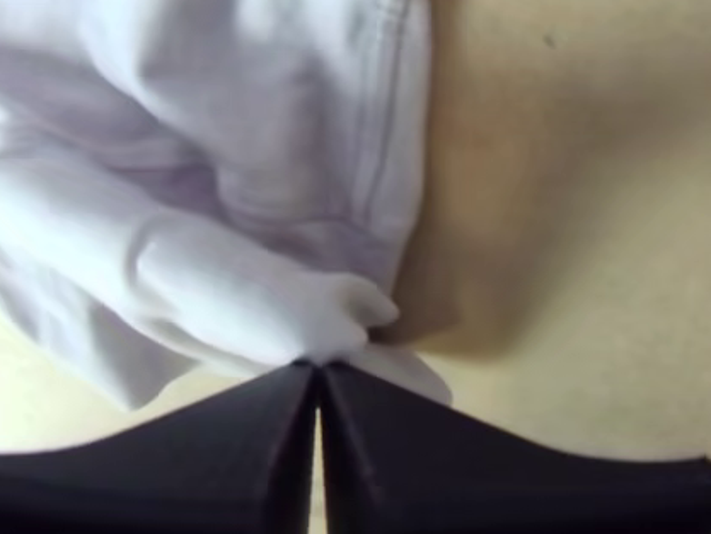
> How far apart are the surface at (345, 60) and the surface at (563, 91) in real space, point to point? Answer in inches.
Roughly 2.3 in
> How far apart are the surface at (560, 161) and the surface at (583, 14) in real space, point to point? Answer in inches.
Roughly 1.6 in
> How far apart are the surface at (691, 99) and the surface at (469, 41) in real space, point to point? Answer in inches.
Roughly 2.5 in
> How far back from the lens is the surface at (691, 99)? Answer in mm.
Roughly 133 mm
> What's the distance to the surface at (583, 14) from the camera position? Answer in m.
Roughly 0.131 m
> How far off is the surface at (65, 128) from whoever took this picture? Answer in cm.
Roughly 16.3 cm
